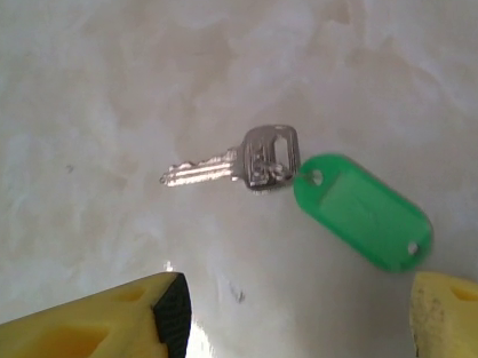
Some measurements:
### relative to the key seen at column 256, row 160, is the green plastic tag left or right in the picture?
Right

### Is a 0.2 meters forward movement of the gripper going to undershoot the key with the fingertips? (Y/N)
N

### To land on the key, should the green plastic tag move up or down on screen?
Up

### With a forward move of 0.03 meters, do the fingertips end up short of where they'd be level with the green plastic tag? (Y/N)
Y

